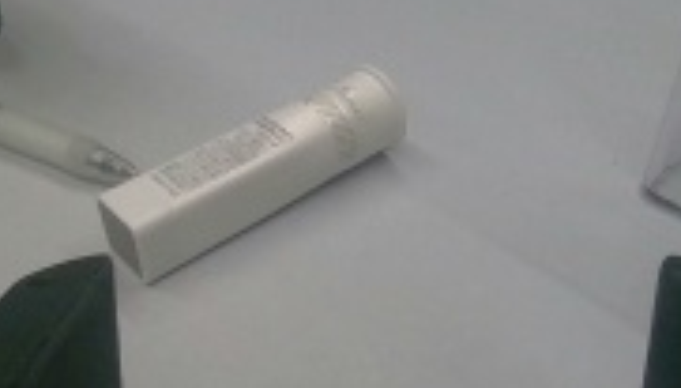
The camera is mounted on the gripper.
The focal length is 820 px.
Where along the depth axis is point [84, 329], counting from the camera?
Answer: 8.1 centimetres.
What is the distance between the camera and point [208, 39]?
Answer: 30.7 centimetres.
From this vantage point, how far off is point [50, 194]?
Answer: 23.2 centimetres.
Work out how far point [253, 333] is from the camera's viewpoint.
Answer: 19.3 centimetres.
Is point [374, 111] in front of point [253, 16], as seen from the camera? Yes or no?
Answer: Yes.
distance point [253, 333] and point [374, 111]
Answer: 7.7 centimetres.
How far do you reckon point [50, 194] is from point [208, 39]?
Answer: 10.0 centimetres.
